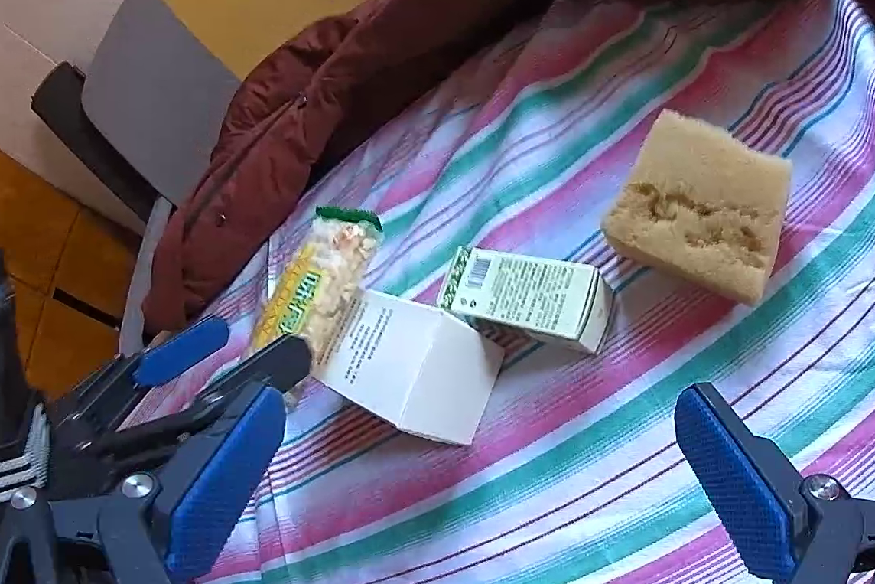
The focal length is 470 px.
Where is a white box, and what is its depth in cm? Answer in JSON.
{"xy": [406, 360], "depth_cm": 18.3}
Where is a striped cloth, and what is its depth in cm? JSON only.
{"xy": [555, 561], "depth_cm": 15.7}
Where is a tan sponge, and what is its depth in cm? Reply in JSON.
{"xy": [700, 205], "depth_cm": 16.5}
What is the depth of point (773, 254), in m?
0.150
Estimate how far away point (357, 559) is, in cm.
20.2
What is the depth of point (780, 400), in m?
0.141
